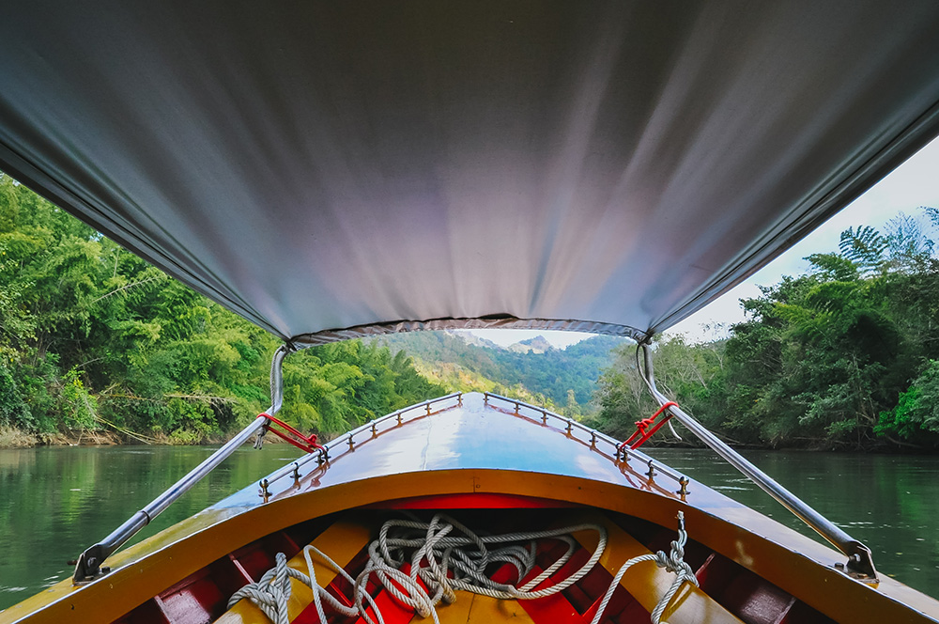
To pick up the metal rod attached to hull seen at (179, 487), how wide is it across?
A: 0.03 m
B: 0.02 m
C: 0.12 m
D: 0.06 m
A
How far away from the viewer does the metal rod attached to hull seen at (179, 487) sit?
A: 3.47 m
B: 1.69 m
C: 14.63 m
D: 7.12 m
B
